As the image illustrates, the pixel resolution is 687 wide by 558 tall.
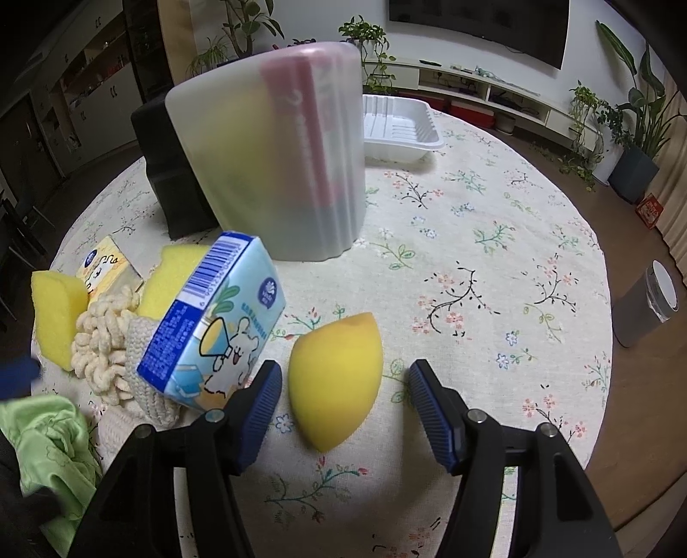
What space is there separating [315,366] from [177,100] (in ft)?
0.49

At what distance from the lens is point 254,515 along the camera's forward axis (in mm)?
86

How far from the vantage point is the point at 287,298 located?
15.2cm

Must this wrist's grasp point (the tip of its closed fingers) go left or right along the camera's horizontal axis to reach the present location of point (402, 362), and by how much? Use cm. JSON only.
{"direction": "right", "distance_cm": 2.8}

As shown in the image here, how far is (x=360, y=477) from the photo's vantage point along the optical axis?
0.10 metres

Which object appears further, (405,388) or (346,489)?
(405,388)

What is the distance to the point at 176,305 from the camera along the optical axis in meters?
0.09

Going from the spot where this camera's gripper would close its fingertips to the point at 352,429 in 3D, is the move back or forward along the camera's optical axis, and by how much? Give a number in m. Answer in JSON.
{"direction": "back", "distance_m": 0.034}

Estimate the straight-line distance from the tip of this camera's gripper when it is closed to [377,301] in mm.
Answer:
44

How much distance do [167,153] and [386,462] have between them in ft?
0.76

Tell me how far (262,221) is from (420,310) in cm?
10.4

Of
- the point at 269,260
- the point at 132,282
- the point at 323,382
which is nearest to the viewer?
the point at 323,382

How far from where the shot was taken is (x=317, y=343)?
0.319ft

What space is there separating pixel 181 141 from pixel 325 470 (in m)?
0.19

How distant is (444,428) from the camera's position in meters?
0.07

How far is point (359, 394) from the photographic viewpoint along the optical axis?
0.09 m

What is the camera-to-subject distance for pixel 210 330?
0.290 ft

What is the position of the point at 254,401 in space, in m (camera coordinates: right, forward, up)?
(-0.032, 0.085, -0.037)

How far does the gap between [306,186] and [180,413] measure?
138 millimetres

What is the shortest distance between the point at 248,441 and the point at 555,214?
1.008ft

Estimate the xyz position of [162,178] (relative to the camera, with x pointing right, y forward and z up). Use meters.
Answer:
(-0.134, 0.146, 0.089)

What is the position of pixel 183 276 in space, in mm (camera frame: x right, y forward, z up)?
(-89, 127, 12)

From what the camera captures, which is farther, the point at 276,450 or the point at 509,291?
the point at 509,291

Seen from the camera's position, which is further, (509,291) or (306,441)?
(509,291)

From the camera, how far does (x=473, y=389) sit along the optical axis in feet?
0.39

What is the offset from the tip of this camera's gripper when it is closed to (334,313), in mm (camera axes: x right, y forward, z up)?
(-6, 16, 28)

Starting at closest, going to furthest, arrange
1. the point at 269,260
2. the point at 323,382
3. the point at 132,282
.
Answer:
the point at 323,382, the point at 269,260, the point at 132,282
